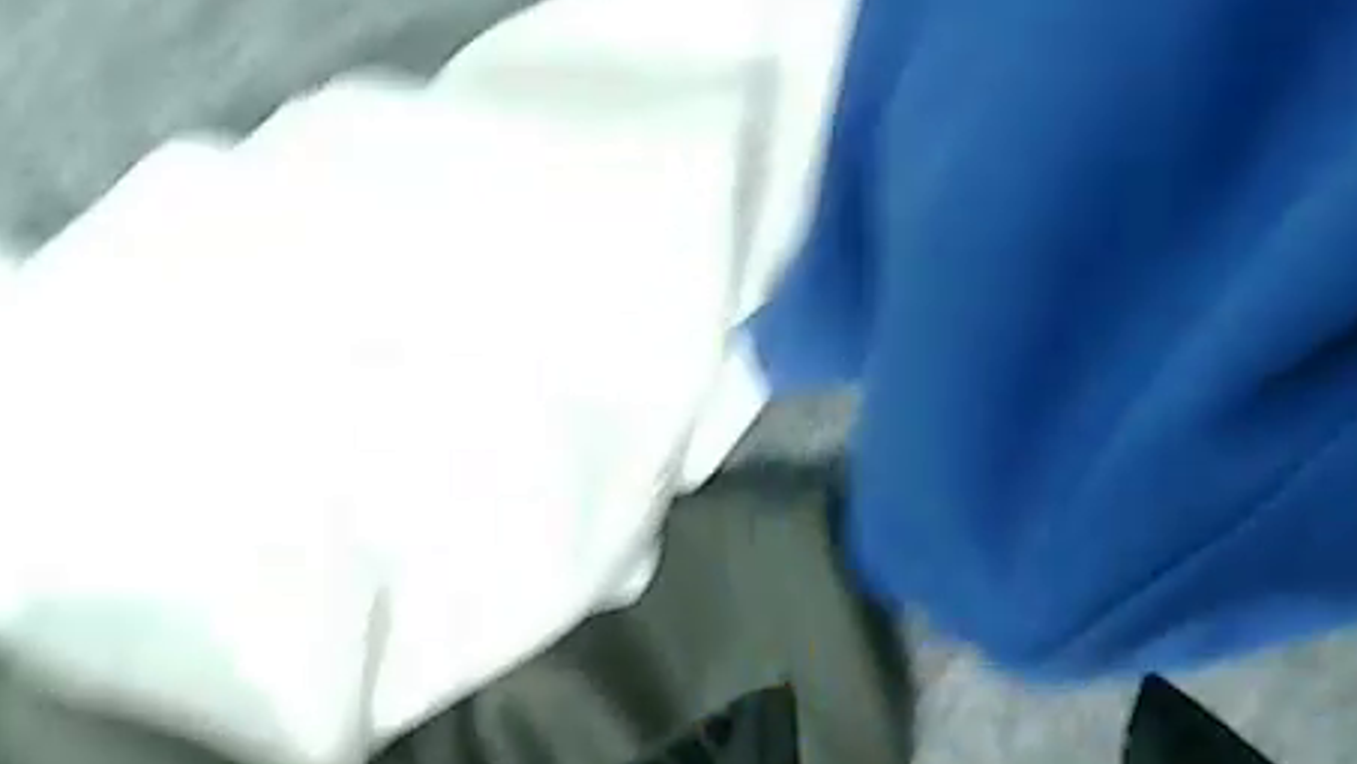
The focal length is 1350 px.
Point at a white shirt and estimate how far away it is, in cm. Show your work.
Pixel: (372, 405)
Endpoints: (318, 91), (553, 636)
Apparent span = sqrt((553 - 318)**2 + (636 - 91)**2) = 594 px
Actual span ~ 8.2 cm
Distance = focal length * actual span / apparent span = 1350 * 8.2 / 594 = 18.6 cm
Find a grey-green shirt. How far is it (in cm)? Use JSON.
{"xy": [735, 618], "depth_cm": 19.6}
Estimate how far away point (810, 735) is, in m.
0.194
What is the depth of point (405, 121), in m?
0.184
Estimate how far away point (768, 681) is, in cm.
19.4
